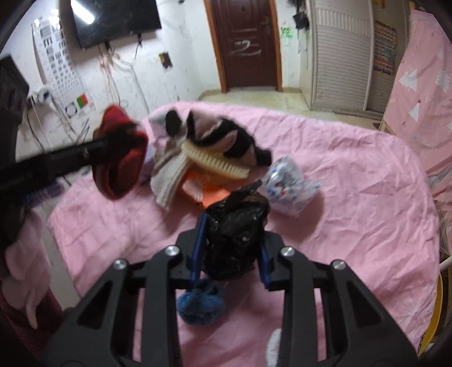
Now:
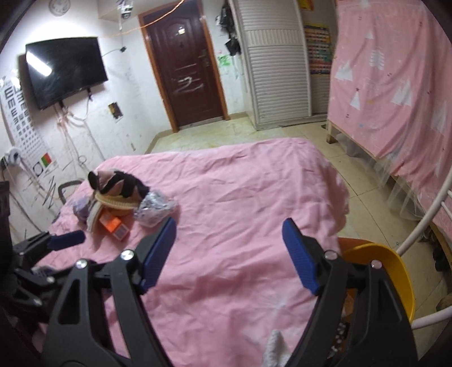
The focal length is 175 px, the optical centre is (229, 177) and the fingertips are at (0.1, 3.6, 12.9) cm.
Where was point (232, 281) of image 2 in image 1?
[391, 292]
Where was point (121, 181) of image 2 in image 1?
[234, 133]
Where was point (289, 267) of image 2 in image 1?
[426, 276]
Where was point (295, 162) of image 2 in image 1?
[417, 168]
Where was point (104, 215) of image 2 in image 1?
[191, 179]
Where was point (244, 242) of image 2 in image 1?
[394, 248]
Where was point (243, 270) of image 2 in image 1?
[401, 279]
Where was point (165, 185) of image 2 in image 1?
[281, 152]
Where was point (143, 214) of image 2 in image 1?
[288, 194]
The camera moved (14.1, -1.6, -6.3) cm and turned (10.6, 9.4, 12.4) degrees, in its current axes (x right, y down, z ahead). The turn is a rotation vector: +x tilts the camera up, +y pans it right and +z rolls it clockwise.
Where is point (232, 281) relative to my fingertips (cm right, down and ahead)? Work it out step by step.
Same point in image 1: (391, 292)
Lens distortion: too large to triangulate
Estimated depth ≈ 14.0 cm
Right of the camera ≈ 0.3 cm
Down from the camera ≈ 9.6 cm
Offset = (right, down, depth) - fingertips = (0.3, 9.6, 14.0) - (0.1, 3.6, 12.9) = (0.2, 6.0, 1.1) cm
If I closed now, would that point be between the fingertips? no
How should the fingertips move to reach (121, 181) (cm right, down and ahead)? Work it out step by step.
Same point in image 1: (234, 133)
Lens distortion: too large to triangulate
Estimated depth ≈ 23.8 cm
Right of the camera ≈ -17.0 cm
Down from the camera ≈ 0.5 cm
Offset = (right, down, depth) - fingertips = (-17.0, 0.5, 23.8) - (0.1, 3.6, 12.9) = (-17.1, -3.1, 10.9) cm
If I closed now, would that point be between the fingertips? no
